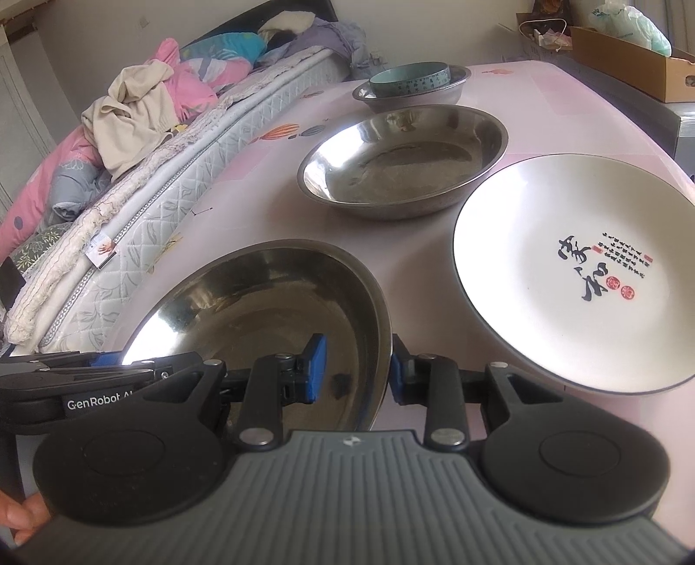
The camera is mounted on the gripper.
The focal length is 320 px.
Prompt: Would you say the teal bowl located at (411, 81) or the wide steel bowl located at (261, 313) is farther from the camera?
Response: the teal bowl

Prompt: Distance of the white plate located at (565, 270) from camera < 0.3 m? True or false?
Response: true

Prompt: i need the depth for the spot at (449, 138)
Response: about 30.4 cm

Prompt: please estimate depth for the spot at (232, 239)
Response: about 32.1 cm

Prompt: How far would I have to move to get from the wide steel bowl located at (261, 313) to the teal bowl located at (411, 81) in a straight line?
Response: about 32.7 cm

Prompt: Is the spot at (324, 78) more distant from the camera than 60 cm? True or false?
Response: true

